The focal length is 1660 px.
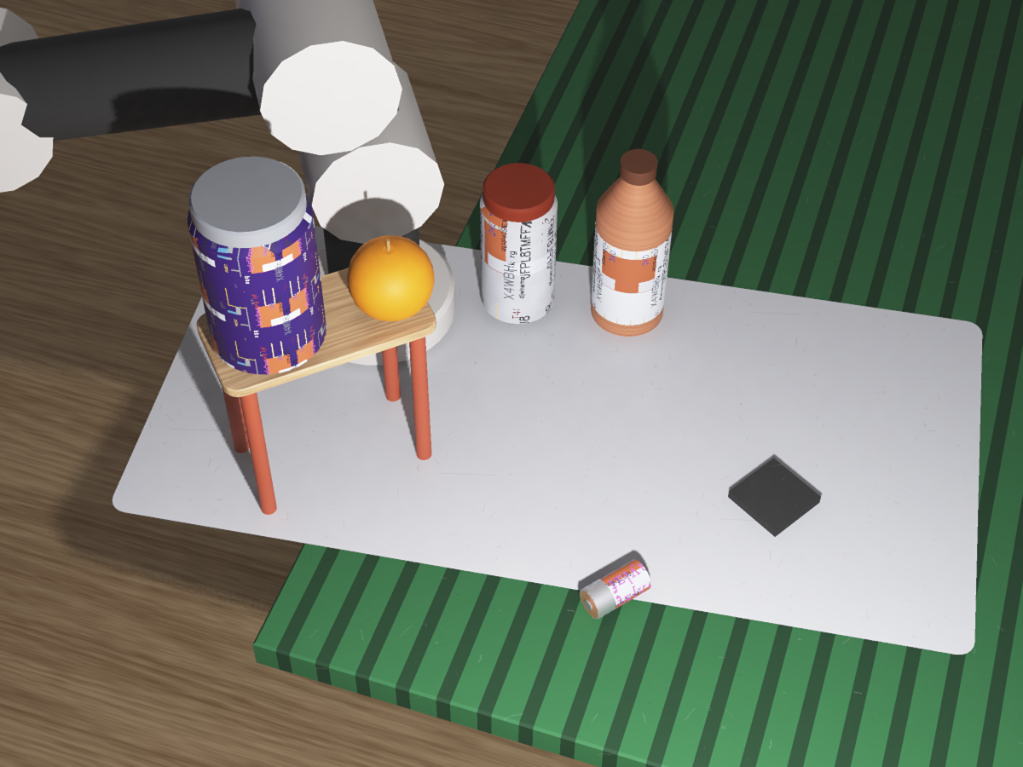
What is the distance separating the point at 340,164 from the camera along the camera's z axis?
1271 millimetres

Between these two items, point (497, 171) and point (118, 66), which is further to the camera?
point (497, 171)

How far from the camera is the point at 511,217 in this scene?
137.3 cm

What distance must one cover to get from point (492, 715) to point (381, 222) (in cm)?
39.7

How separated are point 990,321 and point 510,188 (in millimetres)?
450

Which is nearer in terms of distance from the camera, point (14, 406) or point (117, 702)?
point (117, 702)

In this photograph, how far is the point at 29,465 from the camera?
223.0cm

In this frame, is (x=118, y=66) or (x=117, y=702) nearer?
(x=118, y=66)

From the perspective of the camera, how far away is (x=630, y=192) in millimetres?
1360

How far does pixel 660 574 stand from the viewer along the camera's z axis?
4.273 feet

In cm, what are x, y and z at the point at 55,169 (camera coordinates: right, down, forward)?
(-71.5, -33.7, 261.1)

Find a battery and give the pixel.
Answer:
(615, 589)

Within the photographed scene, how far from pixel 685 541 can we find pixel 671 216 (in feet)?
0.894

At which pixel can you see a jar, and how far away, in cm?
(257, 264), 113.2 cm

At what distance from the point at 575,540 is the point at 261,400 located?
30.2 centimetres

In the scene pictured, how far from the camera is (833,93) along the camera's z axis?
1682 mm

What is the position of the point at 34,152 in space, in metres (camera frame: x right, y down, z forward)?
(-0.381, -0.185, 1.328)

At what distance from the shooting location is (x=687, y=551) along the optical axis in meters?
1.317

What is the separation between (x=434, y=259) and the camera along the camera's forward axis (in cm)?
147.7
